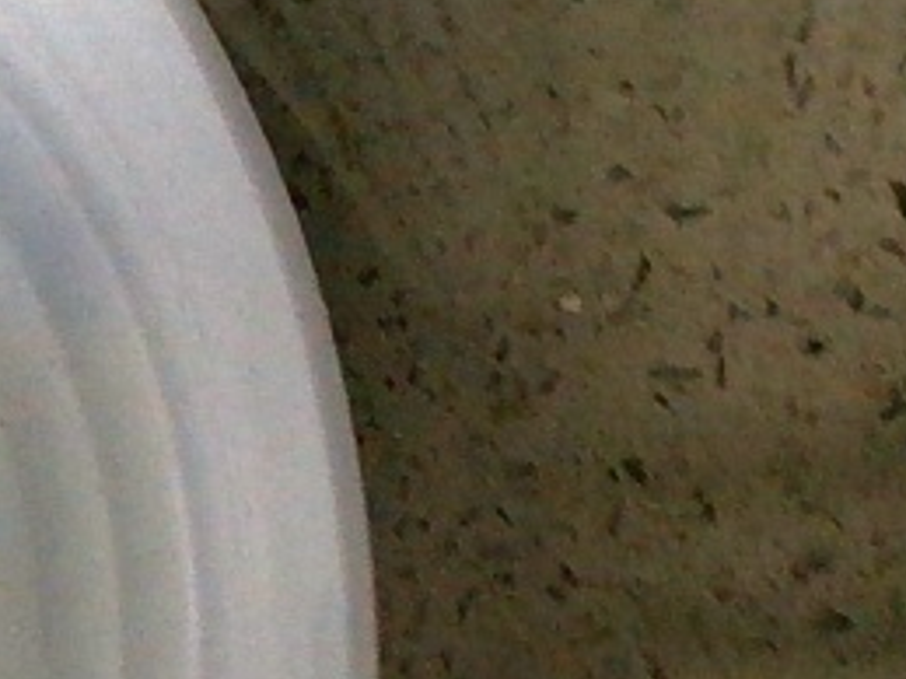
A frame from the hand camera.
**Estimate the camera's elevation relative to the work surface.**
13.0 cm

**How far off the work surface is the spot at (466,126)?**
0.0 cm

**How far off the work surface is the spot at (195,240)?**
1.8 cm

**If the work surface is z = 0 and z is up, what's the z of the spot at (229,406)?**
1.6 cm

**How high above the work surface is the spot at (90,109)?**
1.6 cm

